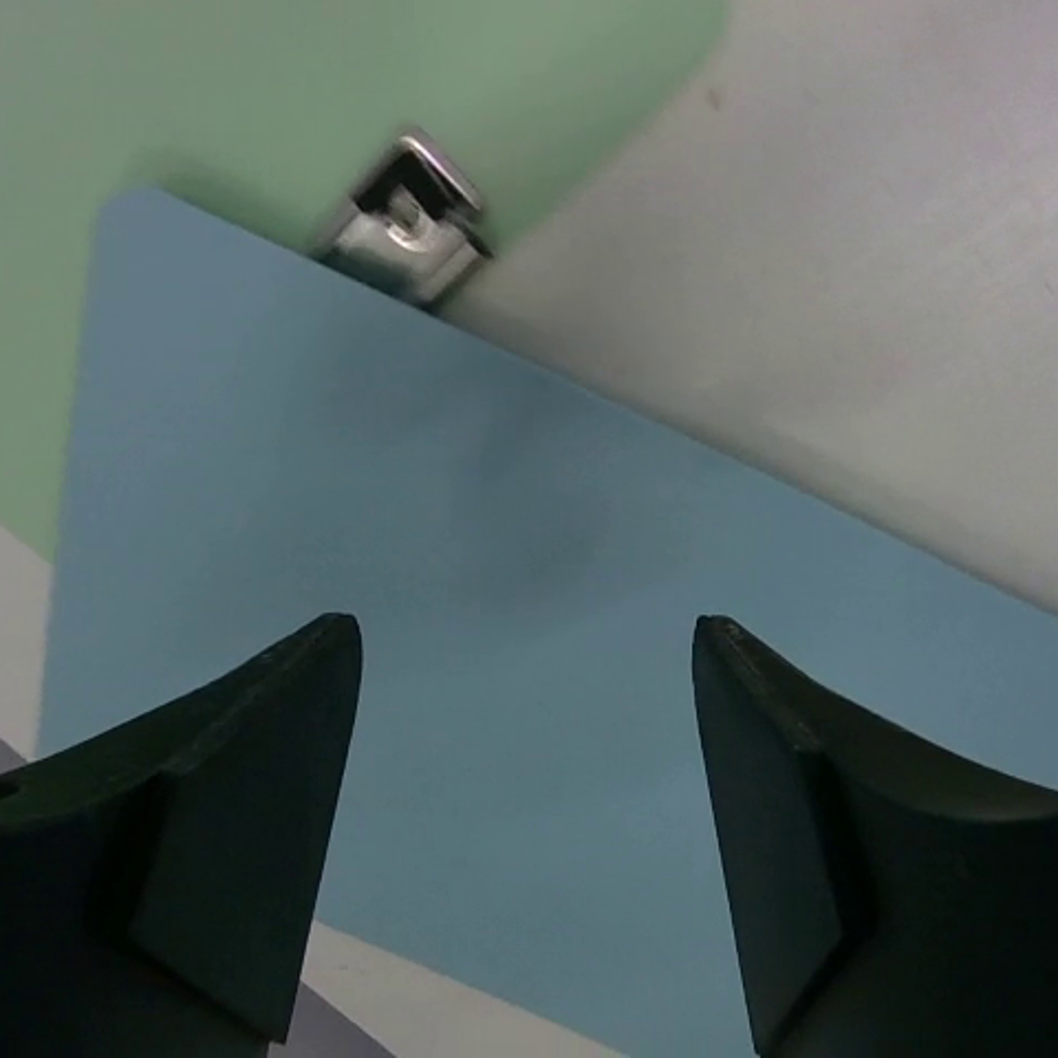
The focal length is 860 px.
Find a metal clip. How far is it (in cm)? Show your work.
Pixel: (402, 236)
Opposite edges: (367, 283), (464, 175)
Span in pixels = sqrt((464 - 367)^2 + (283 - 175)^2) = 145 px
Physical span ≈ 3.0 cm
Depth = focal length * physical span / span in pixels = 860 * 3.0 / 145 = 17.8 cm
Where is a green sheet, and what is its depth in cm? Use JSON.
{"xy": [1, 115], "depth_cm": 17.9}
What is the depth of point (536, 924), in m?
0.28
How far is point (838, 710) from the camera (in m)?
0.10
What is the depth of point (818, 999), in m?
0.08
